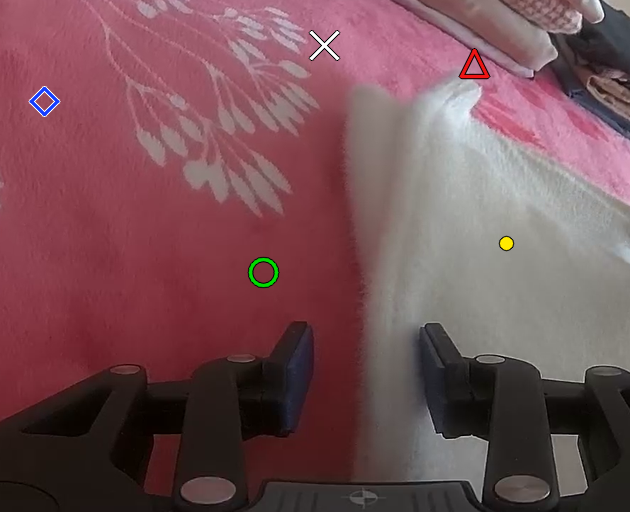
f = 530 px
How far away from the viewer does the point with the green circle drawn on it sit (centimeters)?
20.2cm
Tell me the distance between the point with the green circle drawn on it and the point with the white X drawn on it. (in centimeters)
22.0cm
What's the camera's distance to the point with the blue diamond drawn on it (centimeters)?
19.7cm
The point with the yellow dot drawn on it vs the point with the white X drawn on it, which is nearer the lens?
the point with the yellow dot drawn on it
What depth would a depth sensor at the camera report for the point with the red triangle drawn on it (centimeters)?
51.8cm
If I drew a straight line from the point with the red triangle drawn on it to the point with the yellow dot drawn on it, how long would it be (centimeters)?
35.4cm
